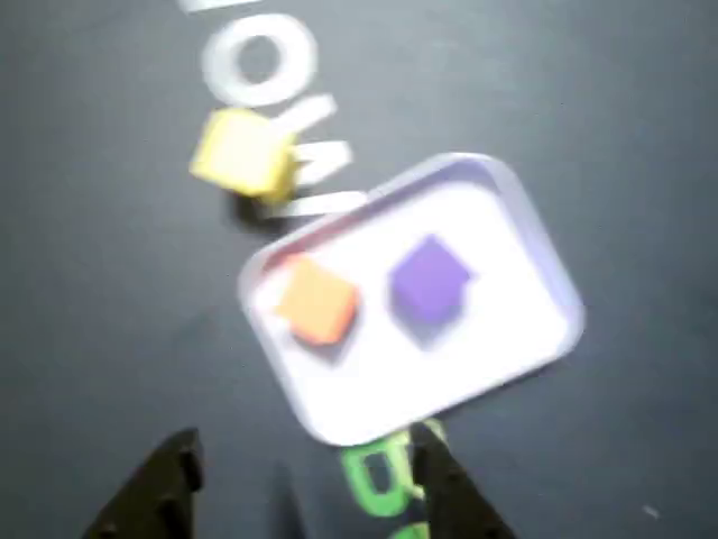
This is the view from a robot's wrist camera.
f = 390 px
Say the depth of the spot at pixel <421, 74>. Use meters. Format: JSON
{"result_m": 0.179}
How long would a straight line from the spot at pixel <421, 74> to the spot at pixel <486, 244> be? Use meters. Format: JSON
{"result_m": 0.083}
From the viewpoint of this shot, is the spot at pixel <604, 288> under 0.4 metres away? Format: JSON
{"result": true}
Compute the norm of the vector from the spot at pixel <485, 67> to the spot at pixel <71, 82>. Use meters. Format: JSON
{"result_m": 0.203}
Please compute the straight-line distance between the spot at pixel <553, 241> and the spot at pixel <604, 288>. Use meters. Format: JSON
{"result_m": 0.030}
